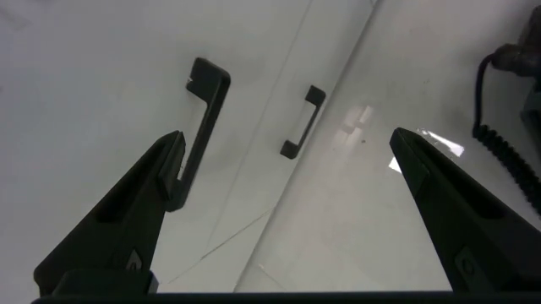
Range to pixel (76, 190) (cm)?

14.3 cm

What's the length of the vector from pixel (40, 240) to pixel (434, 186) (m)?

0.184 m

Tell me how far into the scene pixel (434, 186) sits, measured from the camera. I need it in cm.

10.0 cm

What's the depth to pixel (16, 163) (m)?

0.115 m

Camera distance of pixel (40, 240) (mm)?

141 mm

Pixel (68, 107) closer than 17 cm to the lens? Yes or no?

Yes

